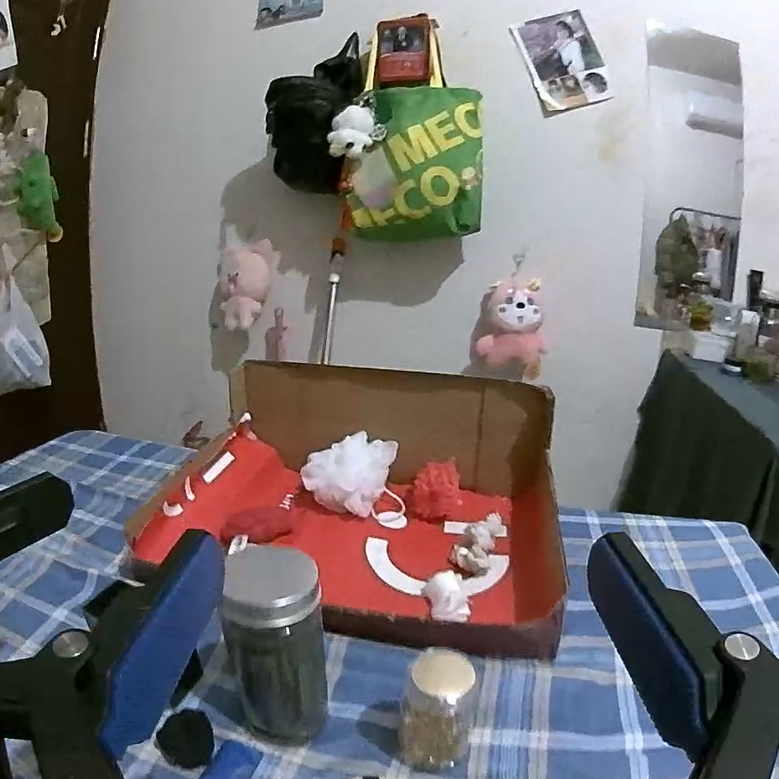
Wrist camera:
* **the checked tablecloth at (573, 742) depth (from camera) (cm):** 27
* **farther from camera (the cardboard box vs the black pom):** cardboard box
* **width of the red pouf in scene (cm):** 6
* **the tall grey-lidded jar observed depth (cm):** 24
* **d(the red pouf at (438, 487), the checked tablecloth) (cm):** 29
